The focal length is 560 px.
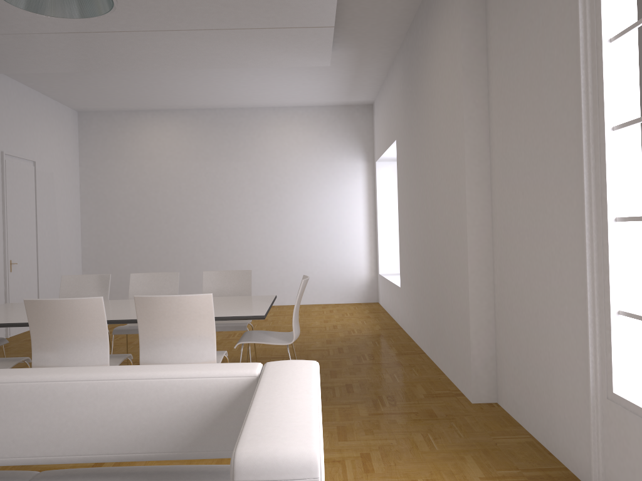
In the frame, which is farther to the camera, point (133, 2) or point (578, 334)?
point (133, 2)

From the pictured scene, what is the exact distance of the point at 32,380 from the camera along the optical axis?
1726 mm

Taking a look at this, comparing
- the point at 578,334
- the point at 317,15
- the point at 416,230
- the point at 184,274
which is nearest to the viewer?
the point at 578,334

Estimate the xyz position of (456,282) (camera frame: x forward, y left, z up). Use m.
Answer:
(4.38, -1.07, -0.43)

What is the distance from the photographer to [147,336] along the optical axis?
3419mm

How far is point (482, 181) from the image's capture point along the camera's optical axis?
405 centimetres

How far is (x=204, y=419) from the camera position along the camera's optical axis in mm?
1696

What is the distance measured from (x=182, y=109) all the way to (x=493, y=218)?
7.14m

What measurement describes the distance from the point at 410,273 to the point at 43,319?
4139 millimetres

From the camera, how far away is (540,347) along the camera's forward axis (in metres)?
3.24

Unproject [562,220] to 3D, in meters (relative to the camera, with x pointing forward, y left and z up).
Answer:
(2.90, -1.26, 0.05)

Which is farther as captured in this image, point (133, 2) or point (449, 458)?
point (133, 2)

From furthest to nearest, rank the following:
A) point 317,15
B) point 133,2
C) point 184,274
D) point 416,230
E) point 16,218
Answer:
1. point 184,274
2. point 16,218
3. point 416,230
4. point 317,15
5. point 133,2

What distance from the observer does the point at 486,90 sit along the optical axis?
13.3 ft

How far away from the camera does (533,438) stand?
334 centimetres

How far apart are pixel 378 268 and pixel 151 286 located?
199 inches

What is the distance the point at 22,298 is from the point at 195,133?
12.7ft

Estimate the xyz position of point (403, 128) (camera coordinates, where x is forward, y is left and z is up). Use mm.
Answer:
(6674, -990, 1211)

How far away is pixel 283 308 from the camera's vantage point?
30.8ft

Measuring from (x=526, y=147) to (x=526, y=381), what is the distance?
145 centimetres

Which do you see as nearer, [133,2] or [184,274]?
[133,2]

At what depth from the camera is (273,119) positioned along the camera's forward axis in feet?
32.1

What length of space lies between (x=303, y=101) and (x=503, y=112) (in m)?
6.04
